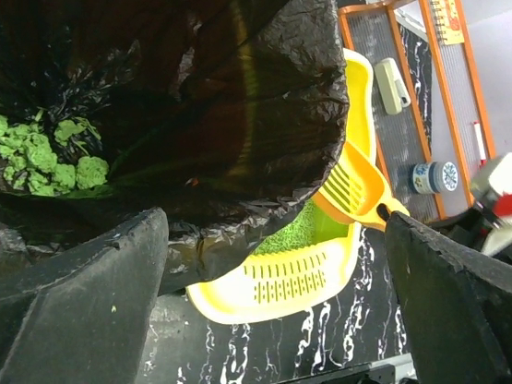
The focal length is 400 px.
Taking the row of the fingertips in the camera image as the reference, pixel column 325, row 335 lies below it.
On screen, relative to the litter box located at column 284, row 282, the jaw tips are higher.
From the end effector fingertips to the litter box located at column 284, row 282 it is 0.37 meters.
